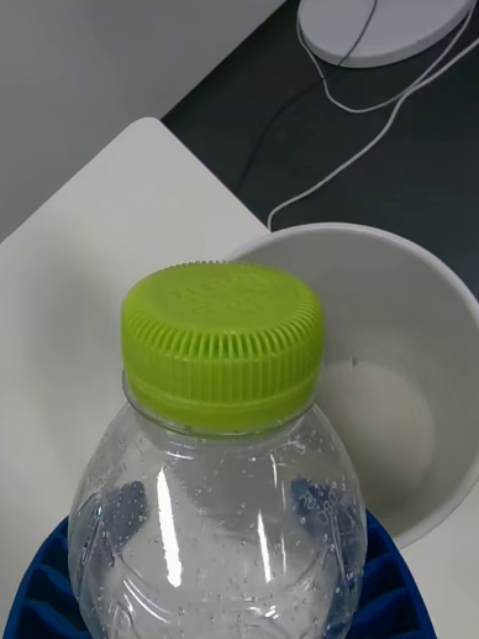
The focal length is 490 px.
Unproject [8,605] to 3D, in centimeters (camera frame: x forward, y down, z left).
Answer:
(54.4, 33.9, 27.5)

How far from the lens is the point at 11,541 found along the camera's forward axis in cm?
57.7

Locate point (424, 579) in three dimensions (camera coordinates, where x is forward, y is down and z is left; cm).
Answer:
(42.7, 23.3, -16.6)

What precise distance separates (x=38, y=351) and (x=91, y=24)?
1.243 m

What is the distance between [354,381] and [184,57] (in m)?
1.632

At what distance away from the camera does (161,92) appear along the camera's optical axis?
1793 mm

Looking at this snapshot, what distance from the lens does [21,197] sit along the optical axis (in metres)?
1.700

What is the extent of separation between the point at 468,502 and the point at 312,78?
1.619 metres

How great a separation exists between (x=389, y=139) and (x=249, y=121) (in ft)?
1.645

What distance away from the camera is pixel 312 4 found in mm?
1796

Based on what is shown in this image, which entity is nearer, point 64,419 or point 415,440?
point 415,440

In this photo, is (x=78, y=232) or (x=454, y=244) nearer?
(x=78, y=232)

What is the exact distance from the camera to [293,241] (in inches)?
13.26

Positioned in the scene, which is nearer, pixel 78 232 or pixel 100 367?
pixel 100 367

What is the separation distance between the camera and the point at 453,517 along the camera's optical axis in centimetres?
43.8

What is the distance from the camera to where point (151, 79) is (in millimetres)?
1733

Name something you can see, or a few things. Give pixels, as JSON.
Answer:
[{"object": "bottle", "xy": [219, 501]}]

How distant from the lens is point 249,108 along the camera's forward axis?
69.59 inches
